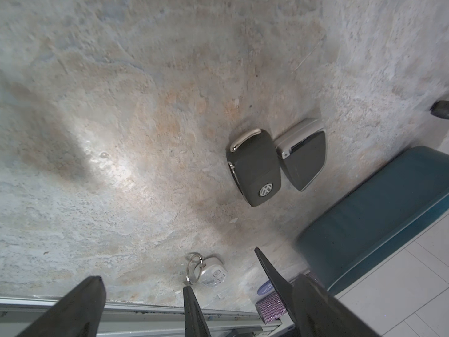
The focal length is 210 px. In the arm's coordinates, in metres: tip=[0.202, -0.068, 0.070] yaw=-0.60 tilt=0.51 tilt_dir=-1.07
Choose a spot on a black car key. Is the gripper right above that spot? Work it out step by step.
Black car key: at (252, 156)
Where the gripper would land: (159, 192)
Offset right in the image: about 0.060 m
Offset up in the image: about 0.019 m
Image right, in the arm's axes = (cos(yaw), sin(yaw)) = (cos(-0.60), sin(-0.60)) = (0.825, -0.565)
Image up, in the arm's axes = (-sin(yaw), cos(yaw)) = (0.565, 0.825)
Move = offset right * image right + offset up * image up = 0.060 * (0.825, -0.565) + 0.019 * (0.565, 0.825) = (0.060, -0.018) m
Target = tip + move = (0.202, -0.068) + (0.060, -0.018) = (0.262, -0.086) m
Length of the move = sqrt(0.060^2 + (-0.018)^2) = 0.063 m
Lined up (within 0.02 m)? 0.063 >= 0.02, so no
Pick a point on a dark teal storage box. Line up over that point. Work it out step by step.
Dark teal storage box: at (405, 196)
Where the gripper would land: (159, 192)
Offset right in the image: about 0.279 m
Offset up in the image: about -0.087 m
Image right, in the arm's axes = (cos(yaw), sin(yaw)) = (cos(-0.60), sin(-0.60)) = (0.825, -0.565)
Image up, in the arm's axes = (-sin(yaw), cos(yaw)) = (0.565, 0.825)
Move = offset right * image right + offset up * image up = 0.279 * (0.825, -0.565) + (-0.087) * (0.565, 0.825) = (0.181, -0.229) m
Target = tip + move = (0.202, -0.068) + (0.181, -0.229) = (0.383, -0.297) m
Length of the move = sqrt(0.181^2 + (-0.229)^2) = 0.292 m
Lined up before the move (within 0.02 m)? 0.292 >= 0.02, so no
